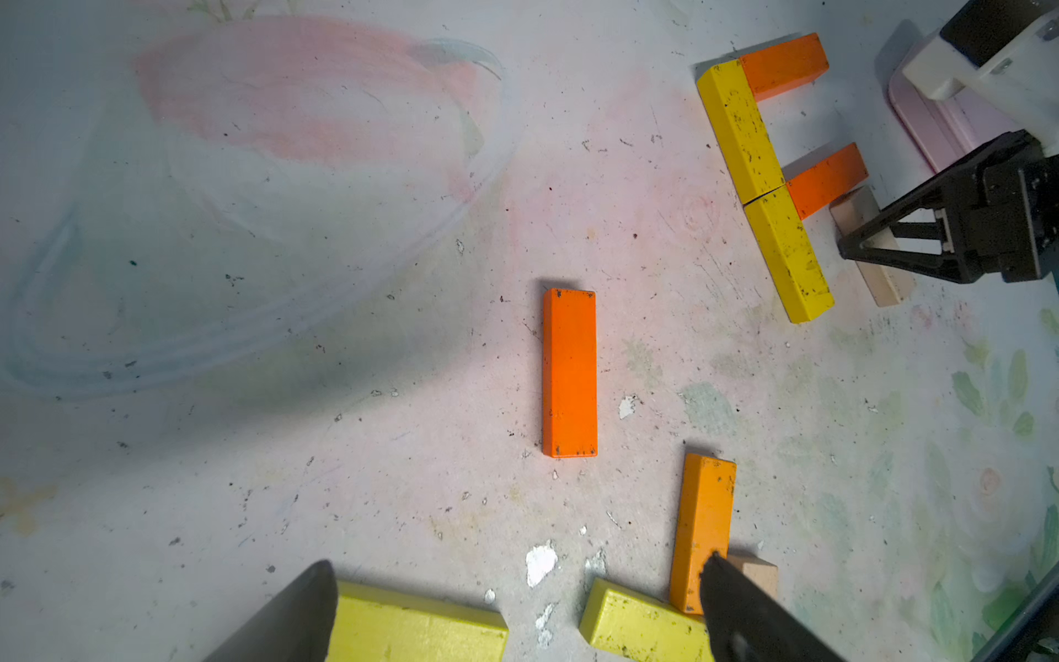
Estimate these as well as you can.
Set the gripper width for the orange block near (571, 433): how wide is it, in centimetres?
Around 3.0 centimeters
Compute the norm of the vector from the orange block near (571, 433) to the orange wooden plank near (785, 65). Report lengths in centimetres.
Around 29.6 centimeters
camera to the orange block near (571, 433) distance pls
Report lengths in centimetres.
Around 20.5 centimeters
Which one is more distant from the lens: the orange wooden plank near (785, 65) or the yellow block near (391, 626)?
The orange wooden plank
